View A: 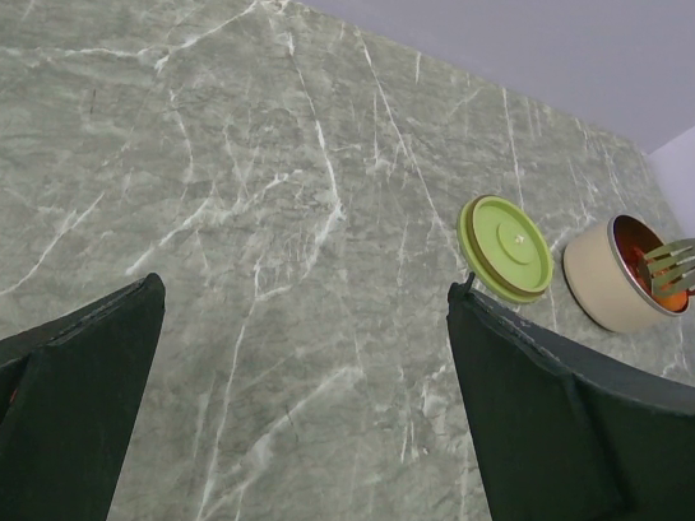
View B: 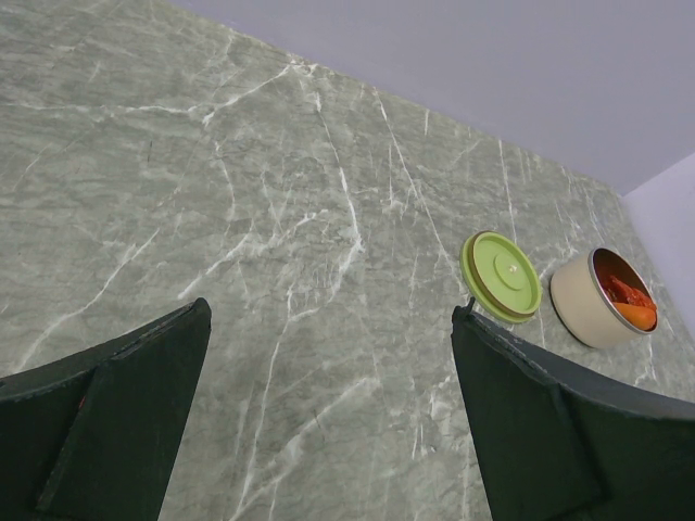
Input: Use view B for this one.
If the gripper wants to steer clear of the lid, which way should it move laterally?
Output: left
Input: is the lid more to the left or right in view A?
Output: right
